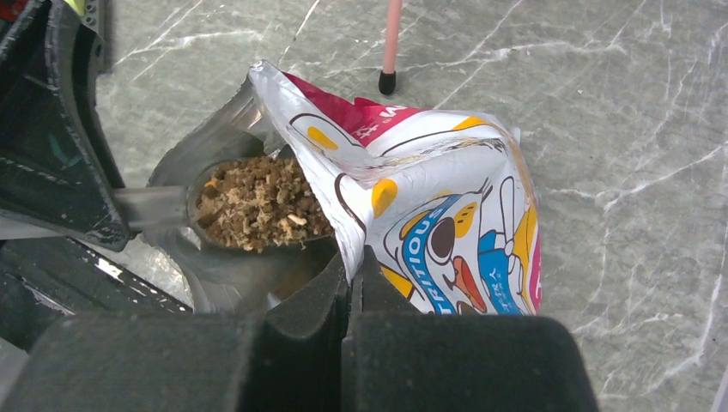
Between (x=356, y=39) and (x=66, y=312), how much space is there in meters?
0.444

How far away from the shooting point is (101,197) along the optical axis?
0.191 metres

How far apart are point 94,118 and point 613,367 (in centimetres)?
50.8

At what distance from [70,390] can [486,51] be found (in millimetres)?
491

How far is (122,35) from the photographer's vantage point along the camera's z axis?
1.475 ft

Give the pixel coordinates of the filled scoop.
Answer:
[258,201]

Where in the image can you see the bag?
(447,215)

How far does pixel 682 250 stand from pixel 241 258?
46.9 cm

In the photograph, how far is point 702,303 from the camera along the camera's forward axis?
0.404 meters

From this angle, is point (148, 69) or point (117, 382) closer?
point (117, 382)

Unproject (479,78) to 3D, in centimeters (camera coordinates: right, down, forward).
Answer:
(13.0, -15.0, 44.2)

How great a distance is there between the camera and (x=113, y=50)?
1.465 ft

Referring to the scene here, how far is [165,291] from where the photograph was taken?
15.87 inches

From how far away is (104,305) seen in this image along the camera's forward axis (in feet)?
1.310

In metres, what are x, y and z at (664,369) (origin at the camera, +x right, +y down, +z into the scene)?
(0.313, 0.176, 0.393)

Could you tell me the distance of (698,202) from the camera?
16.57 inches

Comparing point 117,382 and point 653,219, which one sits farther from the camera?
point 653,219

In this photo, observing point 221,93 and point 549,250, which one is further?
point 221,93

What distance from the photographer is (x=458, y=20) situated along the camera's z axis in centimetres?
45.4
